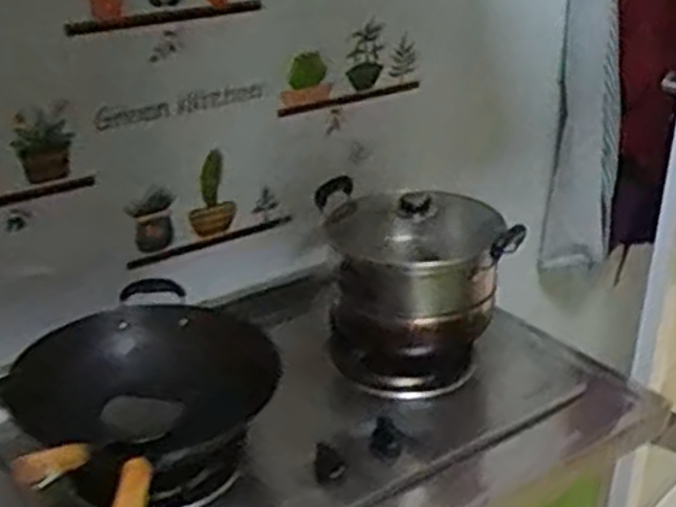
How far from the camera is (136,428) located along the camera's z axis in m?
1.061

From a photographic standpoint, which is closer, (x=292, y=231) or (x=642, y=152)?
(x=292, y=231)

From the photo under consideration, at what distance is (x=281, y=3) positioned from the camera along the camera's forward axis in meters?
1.211

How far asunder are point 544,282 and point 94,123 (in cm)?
104.2

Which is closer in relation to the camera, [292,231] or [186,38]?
[186,38]

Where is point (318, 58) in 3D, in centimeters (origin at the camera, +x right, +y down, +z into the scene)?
(-2.8, -27.8, 128.6)

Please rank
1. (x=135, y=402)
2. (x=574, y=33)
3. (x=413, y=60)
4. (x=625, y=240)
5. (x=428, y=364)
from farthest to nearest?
(x=625, y=240) > (x=574, y=33) > (x=413, y=60) > (x=428, y=364) > (x=135, y=402)

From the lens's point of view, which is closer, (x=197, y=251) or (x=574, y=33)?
(x=197, y=251)

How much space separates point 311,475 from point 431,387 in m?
0.230

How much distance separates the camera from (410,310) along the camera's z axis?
1.142 m

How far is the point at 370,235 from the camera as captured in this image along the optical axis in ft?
4.206

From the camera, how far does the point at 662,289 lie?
157.0 centimetres

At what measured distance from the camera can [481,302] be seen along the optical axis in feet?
3.811

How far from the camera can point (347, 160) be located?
1381 millimetres

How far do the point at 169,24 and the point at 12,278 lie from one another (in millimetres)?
393

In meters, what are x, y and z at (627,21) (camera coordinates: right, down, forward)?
(0.506, -0.406, 1.587)

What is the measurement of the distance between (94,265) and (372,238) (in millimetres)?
384

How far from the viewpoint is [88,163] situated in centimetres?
112.4

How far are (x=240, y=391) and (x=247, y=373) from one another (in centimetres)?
2.5

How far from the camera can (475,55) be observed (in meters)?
1.517

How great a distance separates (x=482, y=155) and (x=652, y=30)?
36.2 cm

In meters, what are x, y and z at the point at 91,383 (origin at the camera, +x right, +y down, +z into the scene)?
(-0.318, 0.167, 1.160)

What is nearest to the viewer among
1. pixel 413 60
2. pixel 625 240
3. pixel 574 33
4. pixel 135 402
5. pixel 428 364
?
pixel 135 402
